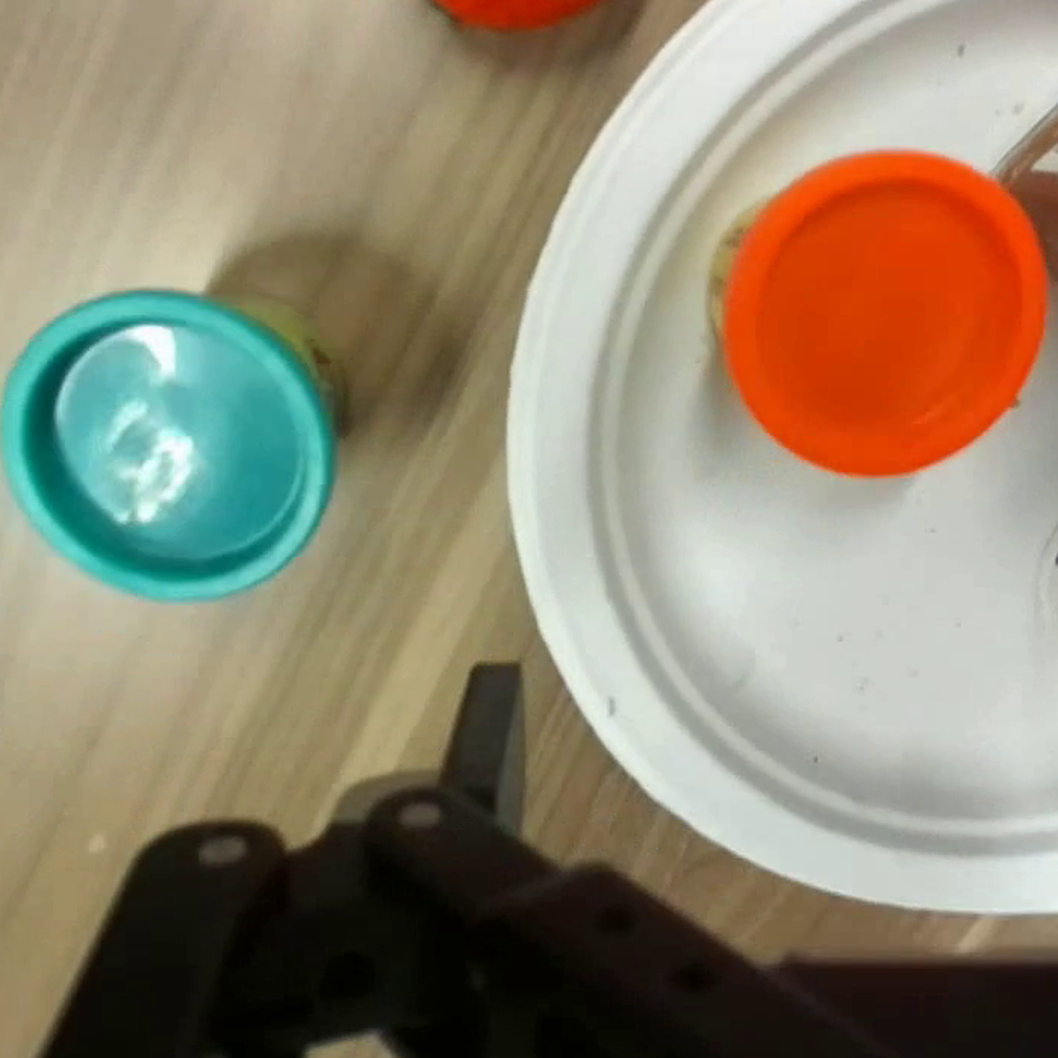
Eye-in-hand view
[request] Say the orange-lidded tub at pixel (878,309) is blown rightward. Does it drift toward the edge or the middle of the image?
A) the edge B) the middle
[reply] A
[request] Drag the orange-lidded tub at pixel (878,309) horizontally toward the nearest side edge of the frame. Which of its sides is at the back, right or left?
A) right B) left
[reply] B
